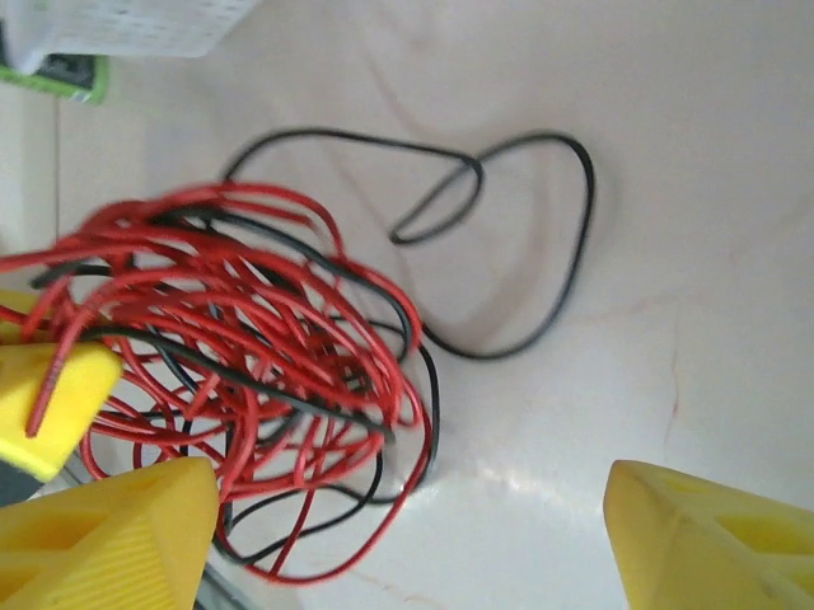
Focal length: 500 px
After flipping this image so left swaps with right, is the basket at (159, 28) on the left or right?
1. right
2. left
1
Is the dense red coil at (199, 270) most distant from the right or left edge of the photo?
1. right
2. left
1
